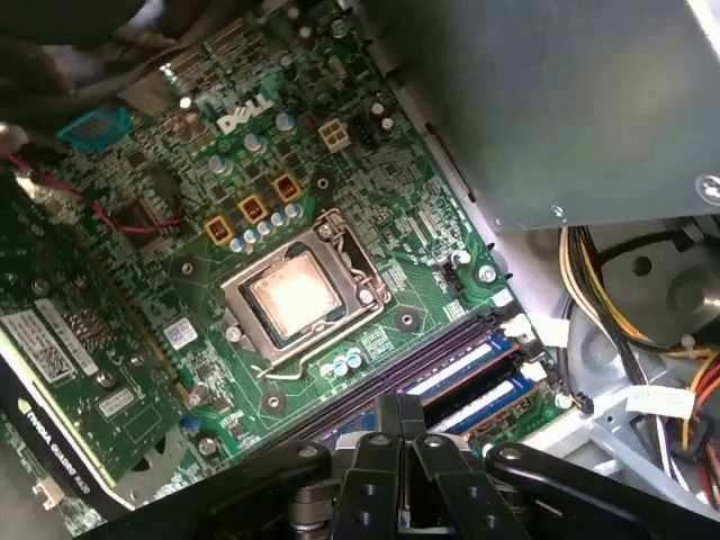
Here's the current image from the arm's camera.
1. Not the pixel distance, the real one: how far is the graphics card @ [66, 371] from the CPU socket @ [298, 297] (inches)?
I get 3.7 in.
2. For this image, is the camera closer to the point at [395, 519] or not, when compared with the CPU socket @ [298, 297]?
Yes.
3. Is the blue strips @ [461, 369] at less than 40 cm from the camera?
Yes.
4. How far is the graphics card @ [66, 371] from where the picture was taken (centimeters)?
Looks like 15.0 cm.
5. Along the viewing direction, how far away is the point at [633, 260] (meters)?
I'd say 0.221 m.
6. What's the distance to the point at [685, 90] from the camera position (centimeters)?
Its depth is about 7.4 cm.
